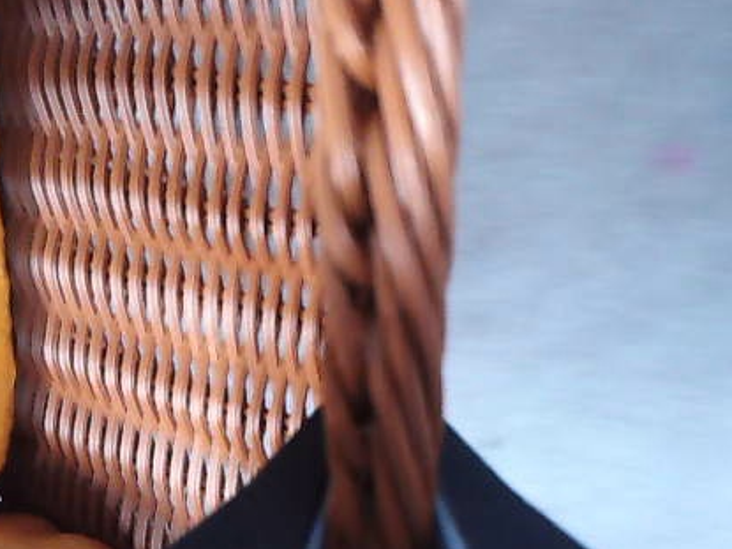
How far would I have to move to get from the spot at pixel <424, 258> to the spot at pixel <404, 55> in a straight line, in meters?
approx. 0.022 meters
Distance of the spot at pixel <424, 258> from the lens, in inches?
approx. 3.5 inches
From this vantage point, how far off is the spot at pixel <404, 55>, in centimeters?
approx. 8.4 centimeters
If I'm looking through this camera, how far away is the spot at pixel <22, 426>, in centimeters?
approx. 21.6 centimeters
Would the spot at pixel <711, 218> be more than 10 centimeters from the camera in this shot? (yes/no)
yes
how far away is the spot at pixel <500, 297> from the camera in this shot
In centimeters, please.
approx. 31.5 centimeters
